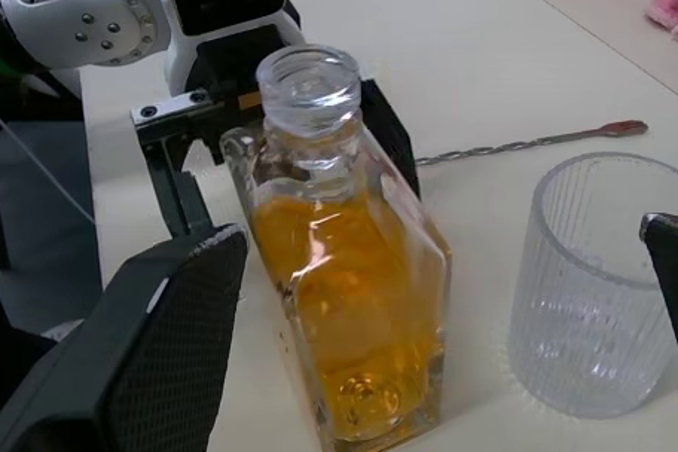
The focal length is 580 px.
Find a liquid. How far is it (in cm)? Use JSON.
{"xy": [359, 281], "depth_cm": 17.3}
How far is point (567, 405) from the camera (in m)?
0.243
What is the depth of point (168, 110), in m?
0.216
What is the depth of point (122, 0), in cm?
26.8
